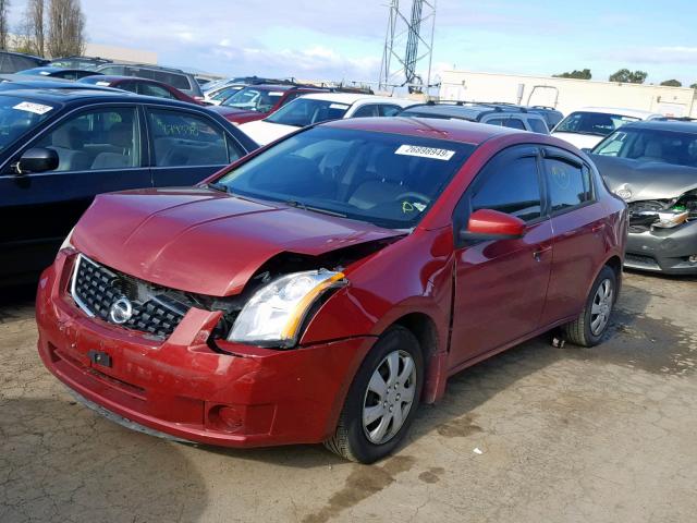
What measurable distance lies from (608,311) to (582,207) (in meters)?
1.12

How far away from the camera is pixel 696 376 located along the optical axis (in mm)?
5824

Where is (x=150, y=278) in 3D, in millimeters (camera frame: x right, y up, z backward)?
(-877, -75, -3420)

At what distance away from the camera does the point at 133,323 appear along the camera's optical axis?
347cm

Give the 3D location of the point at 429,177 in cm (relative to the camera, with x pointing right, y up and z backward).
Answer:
(47, 49, -446)

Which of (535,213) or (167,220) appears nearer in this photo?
(167,220)

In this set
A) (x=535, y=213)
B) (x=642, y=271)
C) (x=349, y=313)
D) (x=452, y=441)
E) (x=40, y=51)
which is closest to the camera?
(x=349, y=313)

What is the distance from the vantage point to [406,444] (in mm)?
4141

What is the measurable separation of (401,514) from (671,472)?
1.69m

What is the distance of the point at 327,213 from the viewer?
14.1ft

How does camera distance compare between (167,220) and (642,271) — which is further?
(642,271)

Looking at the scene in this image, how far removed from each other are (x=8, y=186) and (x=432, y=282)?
3.11m

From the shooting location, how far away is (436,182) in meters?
4.41

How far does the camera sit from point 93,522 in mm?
3146

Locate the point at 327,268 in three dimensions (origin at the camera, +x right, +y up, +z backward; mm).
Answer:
(-98, -33, -3547)

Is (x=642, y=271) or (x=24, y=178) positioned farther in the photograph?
(x=642, y=271)

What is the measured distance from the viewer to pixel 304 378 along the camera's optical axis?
10.9 ft

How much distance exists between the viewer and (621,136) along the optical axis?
1112 centimetres

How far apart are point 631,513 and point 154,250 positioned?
8.48 ft

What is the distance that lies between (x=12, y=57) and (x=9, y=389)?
1909 centimetres

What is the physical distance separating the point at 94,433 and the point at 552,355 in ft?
11.5

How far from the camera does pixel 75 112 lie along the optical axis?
5.80 metres

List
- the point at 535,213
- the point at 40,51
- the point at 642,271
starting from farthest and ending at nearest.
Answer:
the point at 40,51, the point at 642,271, the point at 535,213
